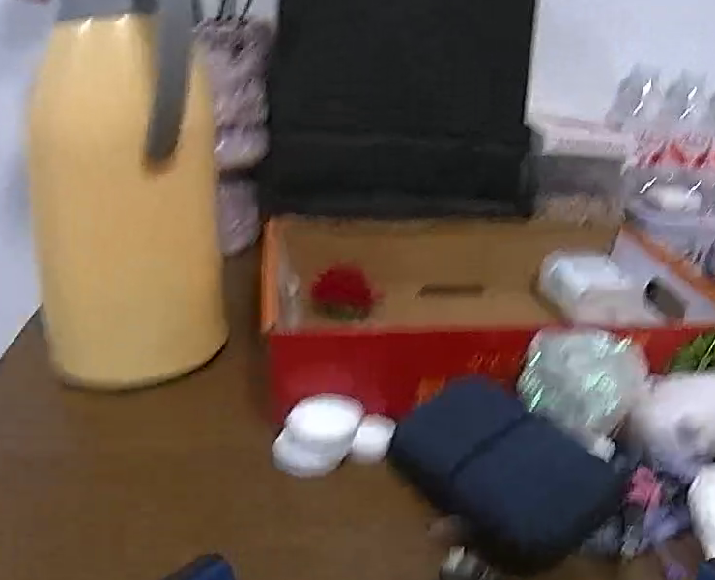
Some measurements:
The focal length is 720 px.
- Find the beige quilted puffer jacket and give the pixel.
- There isn't a beige quilted puffer jacket in this view.
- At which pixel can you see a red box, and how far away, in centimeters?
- (486, 354), 43 cm
